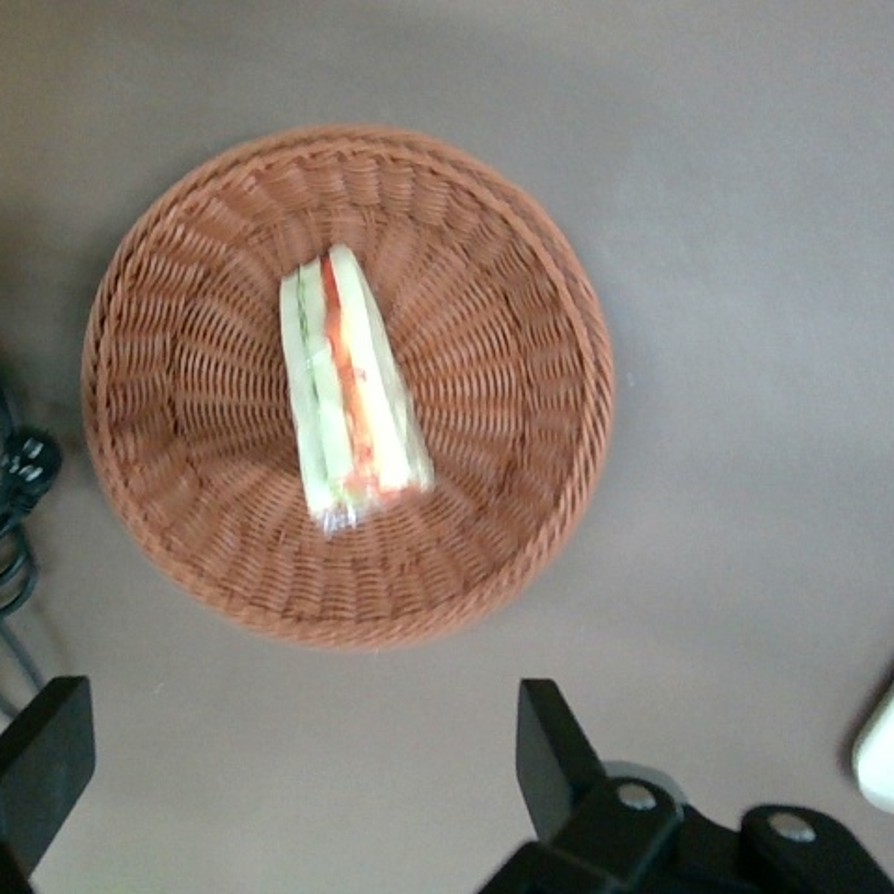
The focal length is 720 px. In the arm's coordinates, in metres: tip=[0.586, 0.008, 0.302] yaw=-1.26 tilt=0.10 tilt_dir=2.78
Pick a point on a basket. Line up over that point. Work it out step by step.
Basket: at (490, 308)
Where the gripper would land: (359, 478)
Offset right in the image: about 0.070 m
Offset up in the image: about 0.072 m
Image right, in the arm's axes = (cos(yaw), sin(yaw)) = (cos(-1.26), sin(-1.26)) = (0.306, -0.952)
Image up, in the arm's axes = (-sin(yaw), cos(yaw)) = (0.952, 0.306)
Move = offset right * image right + offset up * image up = 0.070 * (0.306, -0.952) + 0.072 * (0.952, 0.306) = (0.090, -0.045) m
Goal = tip + move = (0.586, 0.008) + (0.090, -0.045) = (0.676, -0.037) m
Distance to move = sqrt(0.090^2 + (-0.045)^2) = 0.101 m
Lined up before moving (within 0.02 m)? 0.101 >= 0.02, so no
